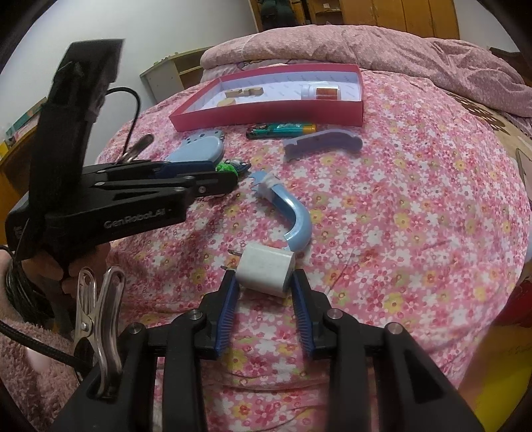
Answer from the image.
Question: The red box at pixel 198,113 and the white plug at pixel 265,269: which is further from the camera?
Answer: the red box

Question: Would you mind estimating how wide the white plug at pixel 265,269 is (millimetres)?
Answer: approx. 29 millimetres

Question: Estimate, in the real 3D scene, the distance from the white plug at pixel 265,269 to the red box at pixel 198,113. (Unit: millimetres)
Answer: approx. 241 millimetres

